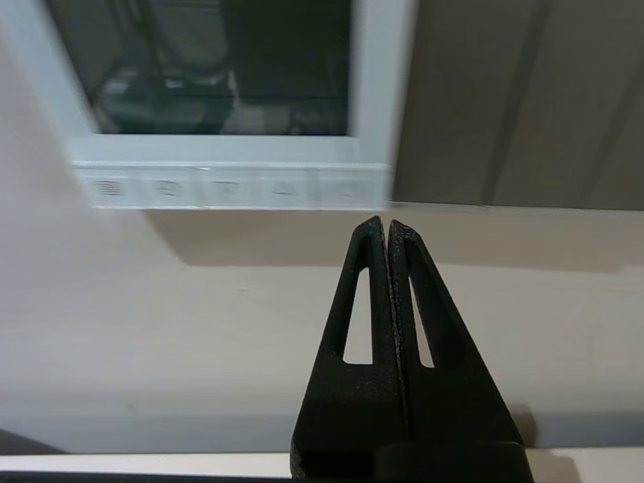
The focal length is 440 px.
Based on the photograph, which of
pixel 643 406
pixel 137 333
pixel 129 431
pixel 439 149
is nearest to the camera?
pixel 439 149

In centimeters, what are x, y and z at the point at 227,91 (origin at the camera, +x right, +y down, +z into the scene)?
(-2.2, -3.6, 10.6)

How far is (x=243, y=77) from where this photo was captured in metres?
0.103

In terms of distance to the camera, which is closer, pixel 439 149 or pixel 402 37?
pixel 402 37

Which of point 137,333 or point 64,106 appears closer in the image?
point 64,106

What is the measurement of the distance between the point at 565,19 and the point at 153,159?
0.106 m

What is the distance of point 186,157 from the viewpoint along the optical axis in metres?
0.119

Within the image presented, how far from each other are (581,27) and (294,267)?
0.400ft

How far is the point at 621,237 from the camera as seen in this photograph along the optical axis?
0.159 metres

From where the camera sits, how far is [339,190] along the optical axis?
0.124 m

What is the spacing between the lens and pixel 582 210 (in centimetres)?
12.8

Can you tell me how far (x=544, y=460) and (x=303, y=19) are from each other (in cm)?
26.5

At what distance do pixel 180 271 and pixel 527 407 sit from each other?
229 millimetres

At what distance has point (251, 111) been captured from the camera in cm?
10.9

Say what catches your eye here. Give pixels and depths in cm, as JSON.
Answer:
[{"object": "panel", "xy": [215, 74], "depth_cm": 10.3}]

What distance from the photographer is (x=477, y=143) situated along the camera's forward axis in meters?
0.115

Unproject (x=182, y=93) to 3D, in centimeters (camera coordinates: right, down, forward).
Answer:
(-3.3, -3.5, 10.6)

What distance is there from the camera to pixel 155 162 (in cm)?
12.0
